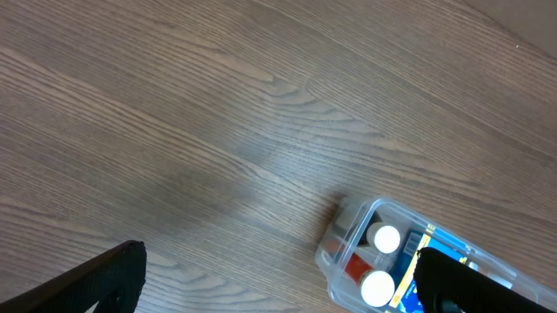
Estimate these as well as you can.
Work out how the tool tip must move in its own frame to touch the white cap at x=378, y=283. Answer in a sentence.
The hand-frame displacement from the fingertips to the white cap at x=378, y=283 is 0.095 metres right, 0.157 metres down and 0.121 metres forward.
